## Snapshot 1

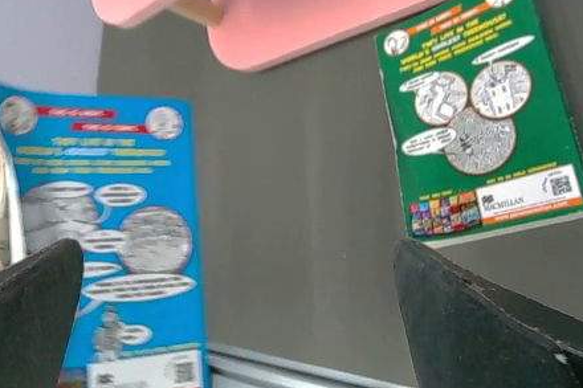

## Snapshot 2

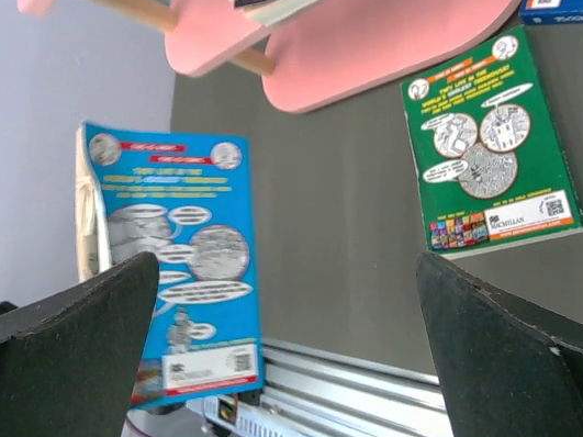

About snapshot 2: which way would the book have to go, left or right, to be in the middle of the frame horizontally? left
